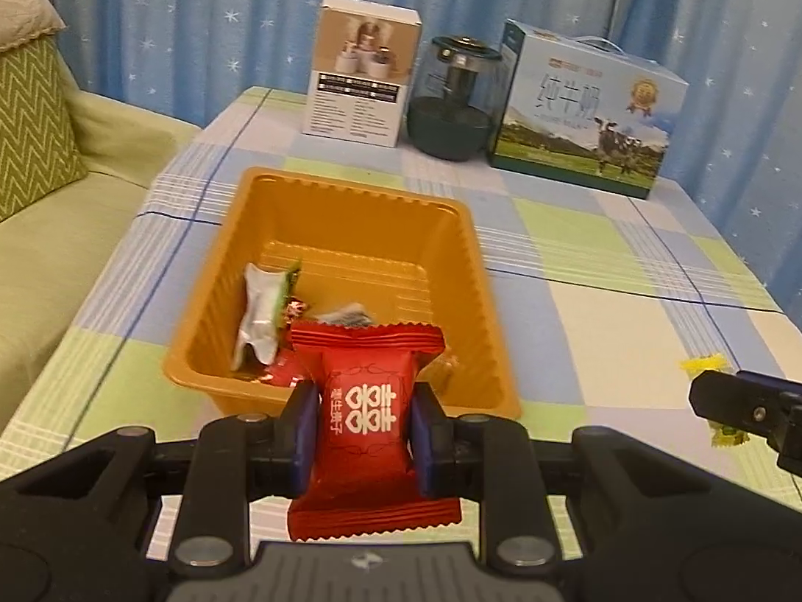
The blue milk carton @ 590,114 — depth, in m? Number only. 0.731
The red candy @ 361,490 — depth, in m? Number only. 0.135
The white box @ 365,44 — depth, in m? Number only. 0.689
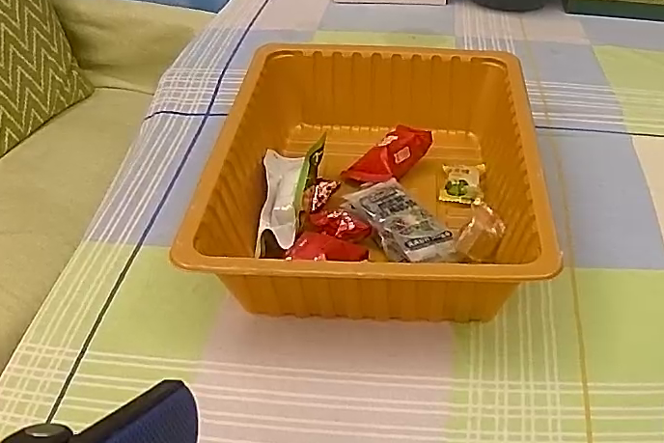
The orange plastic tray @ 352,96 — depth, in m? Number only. 0.591
